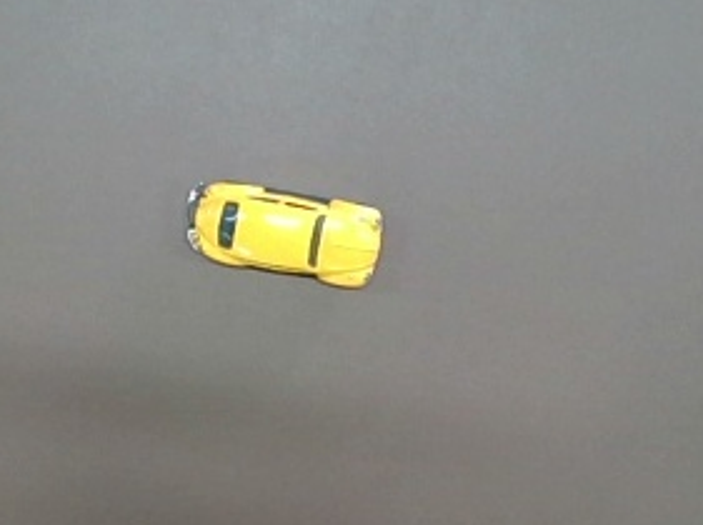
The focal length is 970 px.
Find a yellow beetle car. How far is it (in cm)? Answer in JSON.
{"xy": [243, 223], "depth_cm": 54.0}
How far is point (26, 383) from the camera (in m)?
0.593
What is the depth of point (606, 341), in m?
0.579
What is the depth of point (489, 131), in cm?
55.8
